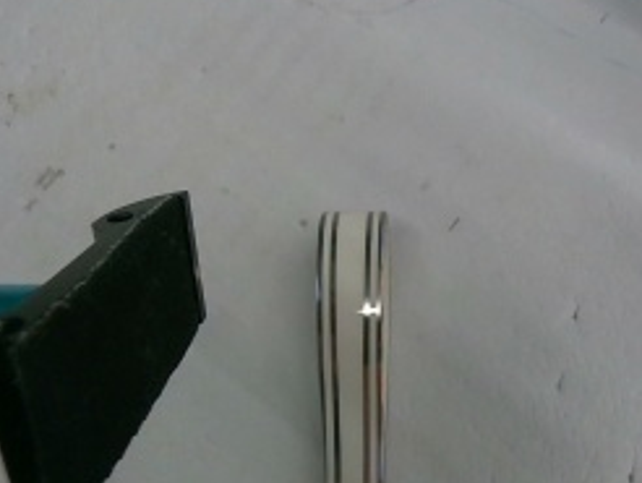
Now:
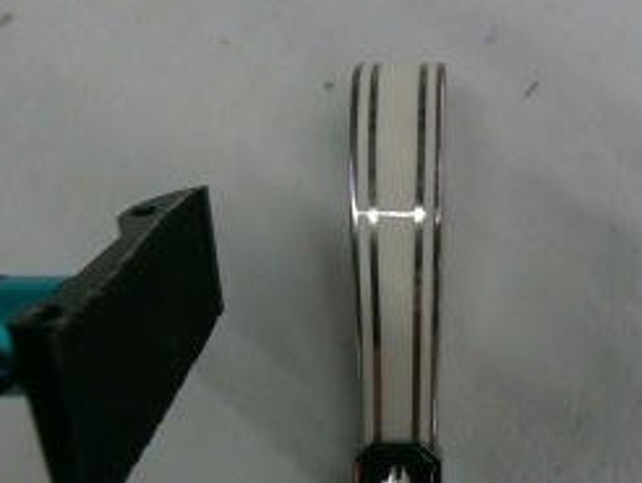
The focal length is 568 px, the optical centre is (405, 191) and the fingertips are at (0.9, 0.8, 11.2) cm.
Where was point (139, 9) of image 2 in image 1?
[161, 165]
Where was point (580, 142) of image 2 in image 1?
[491, 263]
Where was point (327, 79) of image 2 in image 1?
[302, 218]
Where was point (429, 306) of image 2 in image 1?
[374, 385]
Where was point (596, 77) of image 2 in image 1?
[501, 214]
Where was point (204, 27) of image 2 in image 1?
[210, 179]
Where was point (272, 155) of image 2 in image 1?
[259, 277]
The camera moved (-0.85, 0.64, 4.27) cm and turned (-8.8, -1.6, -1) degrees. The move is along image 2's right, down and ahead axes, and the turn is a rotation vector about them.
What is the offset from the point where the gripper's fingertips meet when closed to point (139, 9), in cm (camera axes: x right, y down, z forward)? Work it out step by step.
Match in image 1: (161, 165)
Lens distortion: small
With the camera's turn undone = (161, 165) rotated by (8.8, 1.6, 1) degrees = (176, 73)
Shift in y = 73 - 9 = 64 px
Pixels from centre = 73 - 191 = -118 px
Depth = (focal length * move down - pixels from centre * move ahead) / shift = (568 * 0.64 - (-118) * 4.27) / 64 = (363.52 - (-503.86)) / 64 = 867.38 / 64 = 13.6 cm
Right of the camera = (x - centre x) * depth / focal length = (139 - 405) * 13.6 / 568 = -6.4 cm
Down from the camera = (y - centre y) * depth / focal length = (9 - 191) * 13.6 / 568 = -4.4 cm
From the fingertips = (right, down, depth) - fingertips = (-6.4, -4.4, 13.6) - (0.9, 0.8, 11.2) = (-7.3, -5.2, 2.4) cm
If I closed now, would that point be between the fingertips? no
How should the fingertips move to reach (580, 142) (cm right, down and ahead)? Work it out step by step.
Match in image 1: (491, 263)
Lens distortion: small
With the camera's turn undone = (491, 263) rotated by (8.8, 1.6, 1) degrees = (506, 177)
Shift in x = 506 - 580 = -74 px
Pixels from centre = 506 - 405 = 101 px
Depth = (focal length * move right - pixels from centre * move ahead) / shift = (568 * (-0.85) - 101 * 4.27) / (-74) = (-482.8 - 431.27) / (-74) = -914.07 / (-74) = 12.4 cm
Right of the camera = (x - centre x) * depth / focal length = (580 - 405) * 12.4 / 568 = 3.8 cm
Down from the camera = (y - centre y) * depth / focal length = (142 - 191) * 12.4 / 568 = -1.1 cm
From the fingertips = (right, down, depth) - fingertips = (3.8, -1.1, 12.4) - (0.9, 0.8, 11.2) = (2.9, -1.9, 1.2) cm
If I closed now, would that point be between the fingertips? no
